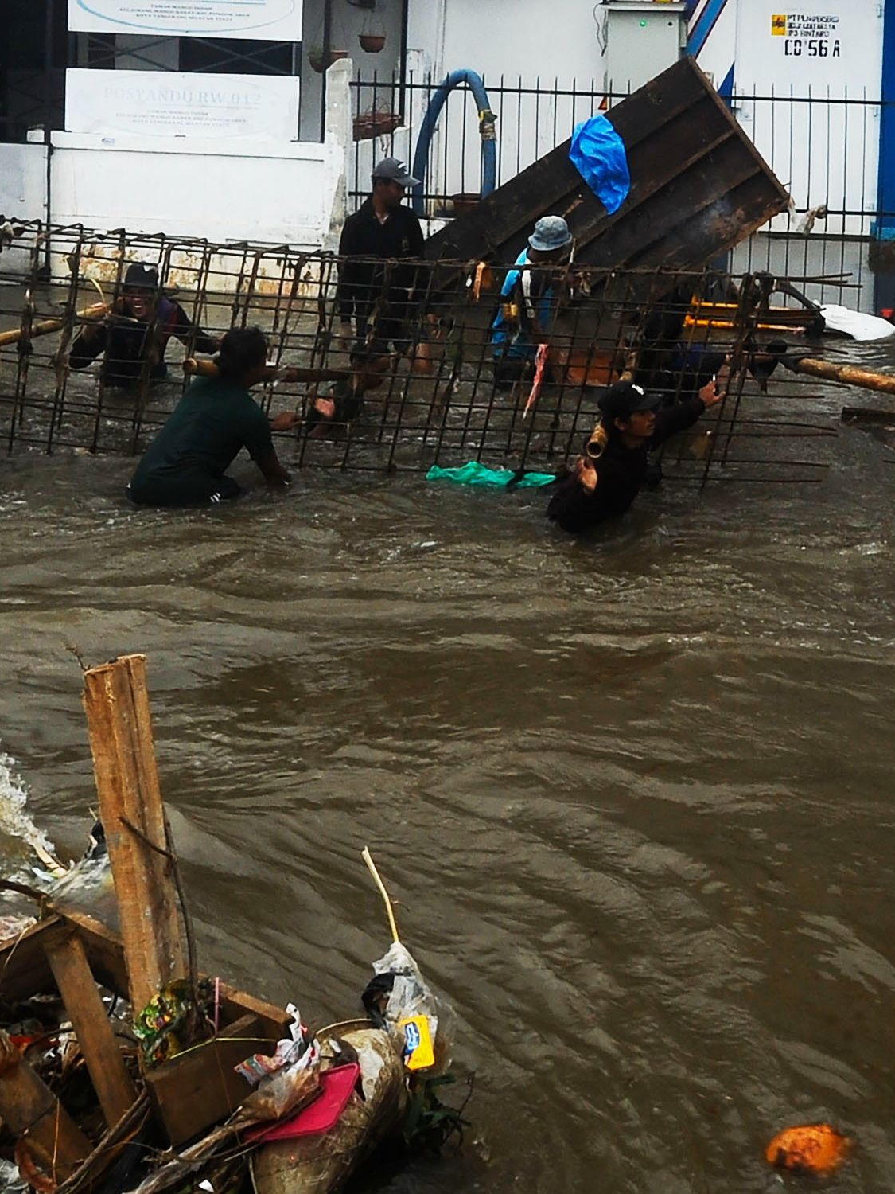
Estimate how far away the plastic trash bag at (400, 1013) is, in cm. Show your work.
Endpoints: (374, 961), (443, 1067)
Real size ≈ 26.8 cm
Size in the image = √((443 - 374)² + (1067 - 961)²) = 126 px
Focal length ≈ 1910 px
Distance from the camera = focal length × real size / size in the image = 1910 × 26.8 / 126 = 406.3 cm
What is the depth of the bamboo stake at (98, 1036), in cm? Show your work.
Endpoints: (55, 927), (126, 1114)
Real size ≈ 38.8 cm
Size in the image = √((126 - 55)² + (1114 - 927)²) = 200 px
Distance from the camera = focal length × real size / size in the image = 1910 × 38.8 / 200 = 370.5 cm
